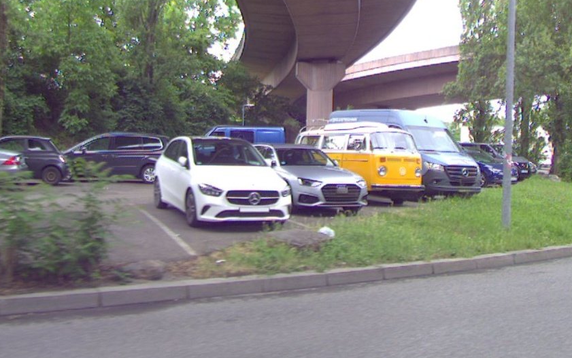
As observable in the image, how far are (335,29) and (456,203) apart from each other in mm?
30497

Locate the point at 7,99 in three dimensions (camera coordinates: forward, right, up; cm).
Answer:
(3099, -1321, 360)

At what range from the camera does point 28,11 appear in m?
35.7

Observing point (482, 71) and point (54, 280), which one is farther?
point (482, 71)

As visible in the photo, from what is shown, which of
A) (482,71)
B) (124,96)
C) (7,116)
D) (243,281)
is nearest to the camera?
(243,281)

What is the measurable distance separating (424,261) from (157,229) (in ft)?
14.0

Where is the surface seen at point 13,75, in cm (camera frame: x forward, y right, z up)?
(3315, -1384, 503)

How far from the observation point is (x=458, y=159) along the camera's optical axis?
18481 mm

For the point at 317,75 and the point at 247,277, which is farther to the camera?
the point at 317,75

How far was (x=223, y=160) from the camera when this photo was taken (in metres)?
12.2

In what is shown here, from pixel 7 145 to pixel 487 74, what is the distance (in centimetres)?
5118

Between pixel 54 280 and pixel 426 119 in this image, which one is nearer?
pixel 54 280

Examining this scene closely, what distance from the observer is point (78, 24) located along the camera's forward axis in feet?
111

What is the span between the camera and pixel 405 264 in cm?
1009

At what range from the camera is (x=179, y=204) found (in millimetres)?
12264

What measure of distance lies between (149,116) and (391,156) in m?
24.9

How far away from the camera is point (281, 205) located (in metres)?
11.8

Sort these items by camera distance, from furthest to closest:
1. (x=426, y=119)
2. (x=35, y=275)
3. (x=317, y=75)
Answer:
(x=317, y=75)
(x=426, y=119)
(x=35, y=275)

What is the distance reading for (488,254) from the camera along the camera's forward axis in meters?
11.4

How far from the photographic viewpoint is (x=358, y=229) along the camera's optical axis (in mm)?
11297

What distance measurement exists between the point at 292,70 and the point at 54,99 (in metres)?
29.3

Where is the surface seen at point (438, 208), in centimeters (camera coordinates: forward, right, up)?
(1467, 326, -61)

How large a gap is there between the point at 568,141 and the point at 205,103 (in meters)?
23.7
